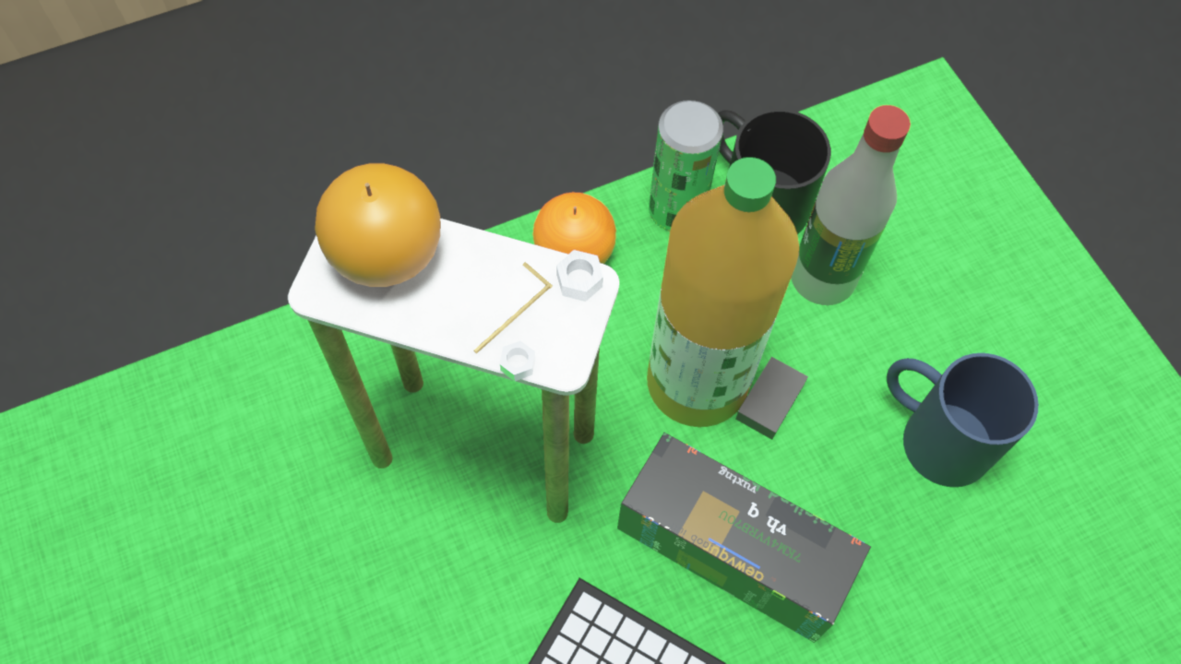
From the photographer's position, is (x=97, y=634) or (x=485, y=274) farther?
(x=97, y=634)

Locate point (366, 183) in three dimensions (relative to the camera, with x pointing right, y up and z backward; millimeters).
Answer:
(-125, 83, -636)

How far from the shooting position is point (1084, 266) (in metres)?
1.036

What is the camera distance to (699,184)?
971mm

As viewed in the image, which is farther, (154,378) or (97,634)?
(154,378)

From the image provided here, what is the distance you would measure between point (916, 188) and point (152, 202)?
1.205 m

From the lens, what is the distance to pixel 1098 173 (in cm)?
182.1

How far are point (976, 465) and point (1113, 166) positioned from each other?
114.2 centimetres

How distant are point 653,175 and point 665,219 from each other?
49 millimetres

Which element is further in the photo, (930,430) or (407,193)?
(930,430)

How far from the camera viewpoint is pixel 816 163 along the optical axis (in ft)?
3.328

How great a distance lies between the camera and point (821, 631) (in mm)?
848

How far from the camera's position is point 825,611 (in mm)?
825

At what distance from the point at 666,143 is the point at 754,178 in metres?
0.241

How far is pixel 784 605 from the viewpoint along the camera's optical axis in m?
0.845

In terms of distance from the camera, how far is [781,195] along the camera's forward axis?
3.171ft

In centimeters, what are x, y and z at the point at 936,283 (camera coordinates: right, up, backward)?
(31.2, 4.4, -102.5)
